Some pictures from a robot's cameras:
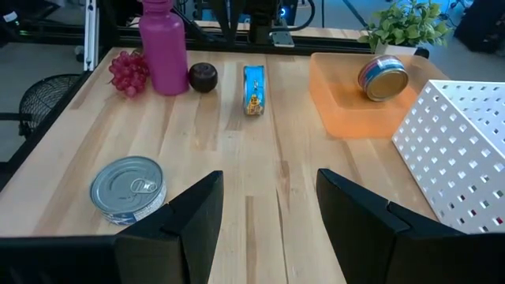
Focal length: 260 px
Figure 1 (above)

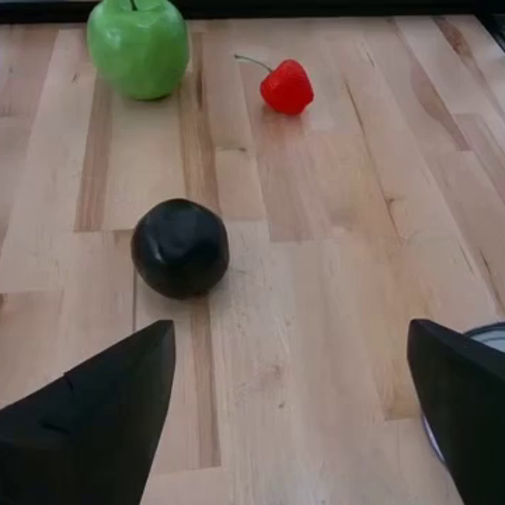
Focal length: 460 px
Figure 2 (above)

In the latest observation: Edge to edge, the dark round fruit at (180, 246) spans 55 mm.
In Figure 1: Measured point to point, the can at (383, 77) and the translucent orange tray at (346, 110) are 155 mm apart.
